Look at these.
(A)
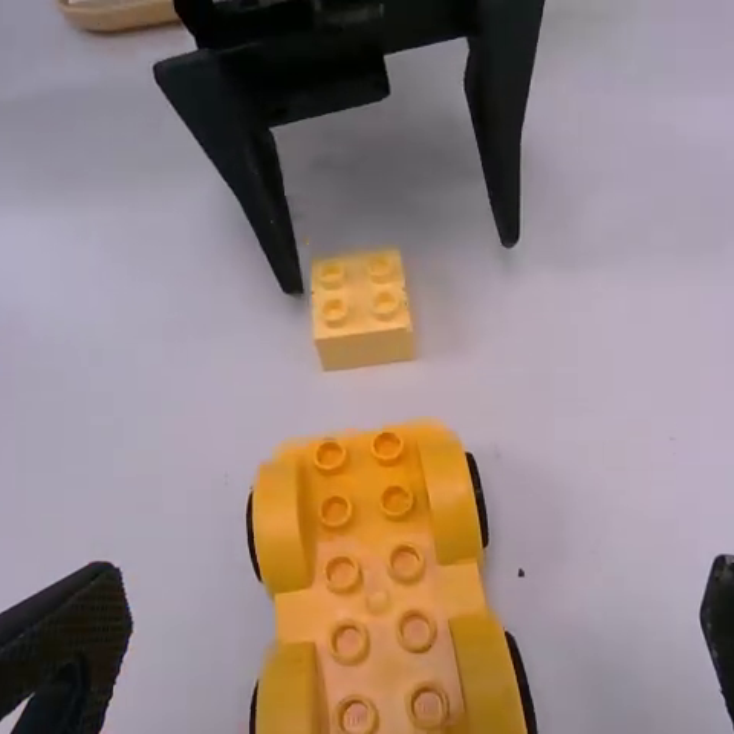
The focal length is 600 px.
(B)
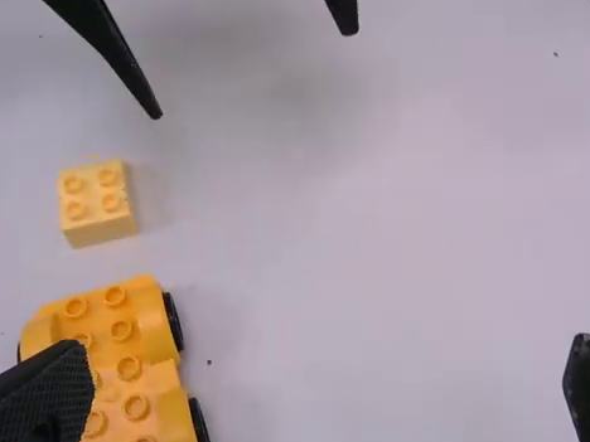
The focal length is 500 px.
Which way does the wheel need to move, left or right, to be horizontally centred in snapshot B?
Right

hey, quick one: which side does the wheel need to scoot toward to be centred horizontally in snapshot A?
Left

